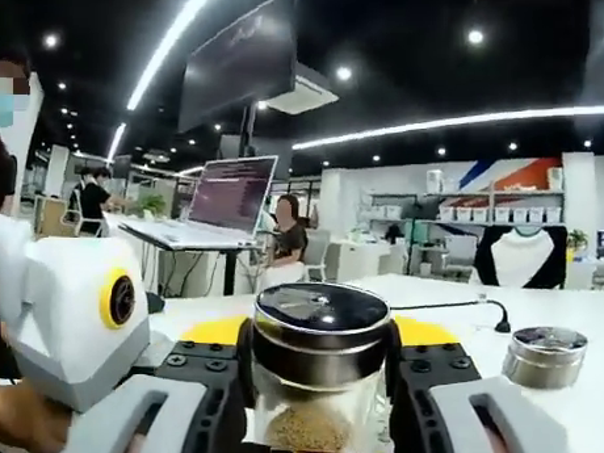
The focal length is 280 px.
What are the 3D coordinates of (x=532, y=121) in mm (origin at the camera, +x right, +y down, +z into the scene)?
(3801, -1624, 3149)

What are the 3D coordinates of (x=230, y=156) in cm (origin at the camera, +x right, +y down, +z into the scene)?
(-57.0, -53.9, 209.2)

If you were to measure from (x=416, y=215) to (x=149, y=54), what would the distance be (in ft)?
14.188

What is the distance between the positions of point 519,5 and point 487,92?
5.478 ft

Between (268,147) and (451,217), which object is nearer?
(268,147)

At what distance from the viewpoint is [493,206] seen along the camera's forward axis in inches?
156.71

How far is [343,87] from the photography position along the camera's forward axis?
11.272ft

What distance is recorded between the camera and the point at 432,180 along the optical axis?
4.883m

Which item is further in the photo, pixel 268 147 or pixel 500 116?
pixel 500 116

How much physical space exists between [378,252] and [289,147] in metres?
2.127

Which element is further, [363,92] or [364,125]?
[364,125]

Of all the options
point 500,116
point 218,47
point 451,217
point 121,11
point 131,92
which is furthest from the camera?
point 451,217

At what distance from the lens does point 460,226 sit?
4531mm

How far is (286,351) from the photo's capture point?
0.089m

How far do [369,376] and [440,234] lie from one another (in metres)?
5.461

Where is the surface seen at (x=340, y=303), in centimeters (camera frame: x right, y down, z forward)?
(1.5, 3.0, 10.4)

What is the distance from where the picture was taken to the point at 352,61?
2.822 meters

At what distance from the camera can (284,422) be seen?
0.091 meters

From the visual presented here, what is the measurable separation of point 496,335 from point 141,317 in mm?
548

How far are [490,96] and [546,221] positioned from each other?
7.421 ft

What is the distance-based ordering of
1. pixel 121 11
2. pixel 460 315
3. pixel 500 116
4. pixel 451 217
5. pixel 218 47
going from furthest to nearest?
pixel 451 217
pixel 500 116
pixel 121 11
pixel 218 47
pixel 460 315

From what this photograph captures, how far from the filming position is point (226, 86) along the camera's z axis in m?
0.750

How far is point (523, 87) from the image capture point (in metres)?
2.446
